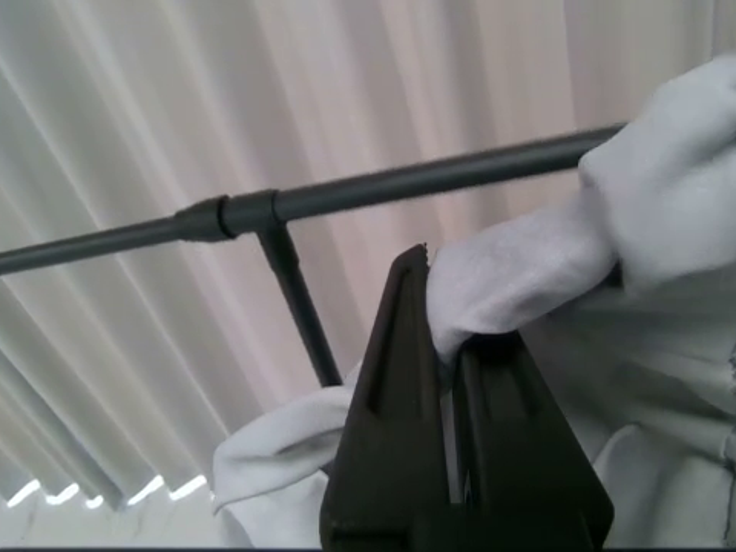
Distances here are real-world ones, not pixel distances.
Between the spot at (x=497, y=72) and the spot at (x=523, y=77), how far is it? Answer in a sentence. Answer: The actual distance between the spot at (x=523, y=77) and the spot at (x=497, y=72) is close to 5 cm.
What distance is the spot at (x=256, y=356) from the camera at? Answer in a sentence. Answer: The camera sees the spot at (x=256, y=356) at a depth of 144 cm.
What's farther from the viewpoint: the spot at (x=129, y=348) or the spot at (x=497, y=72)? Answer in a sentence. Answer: When the spot at (x=129, y=348) and the spot at (x=497, y=72) are compared by camera distance, the farther is the spot at (x=129, y=348).
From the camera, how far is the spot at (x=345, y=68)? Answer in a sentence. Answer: The range from the camera to the spot at (x=345, y=68) is 94 cm.
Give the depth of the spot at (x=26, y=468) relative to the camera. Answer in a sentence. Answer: The depth at the spot at (x=26, y=468) is 180 cm.
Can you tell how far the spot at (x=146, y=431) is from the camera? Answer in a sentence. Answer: From the viewpoint of this photo, the spot at (x=146, y=431) is 162 cm away.
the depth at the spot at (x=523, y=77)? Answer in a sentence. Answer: From the look of it, the spot at (x=523, y=77) is 89 cm from the camera.
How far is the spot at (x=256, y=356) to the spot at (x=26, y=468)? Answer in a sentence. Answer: The distance separating the spot at (x=256, y=356) and the spot at (x=26, y=468) is roughly 106 cm.
